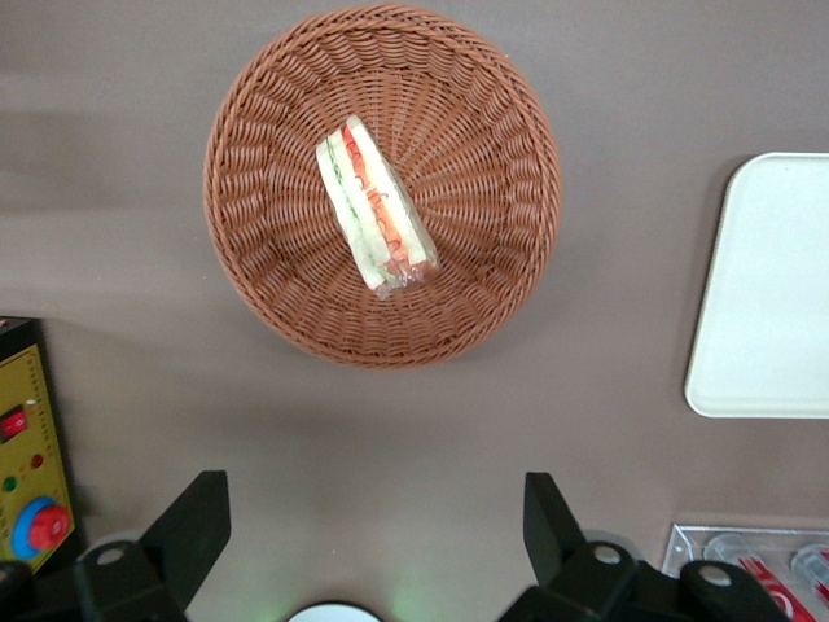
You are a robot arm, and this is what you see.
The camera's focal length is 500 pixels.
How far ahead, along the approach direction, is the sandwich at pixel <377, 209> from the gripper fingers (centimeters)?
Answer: 22.5 cm
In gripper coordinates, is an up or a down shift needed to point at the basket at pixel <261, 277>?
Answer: Up
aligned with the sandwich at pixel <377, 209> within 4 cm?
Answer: No
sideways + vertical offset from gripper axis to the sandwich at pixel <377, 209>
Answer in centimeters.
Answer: Left by 1.6 cm / up by 9.6 cm
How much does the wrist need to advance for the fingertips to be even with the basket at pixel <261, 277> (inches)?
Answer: 11.7 in
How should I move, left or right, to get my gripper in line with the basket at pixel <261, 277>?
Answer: Left
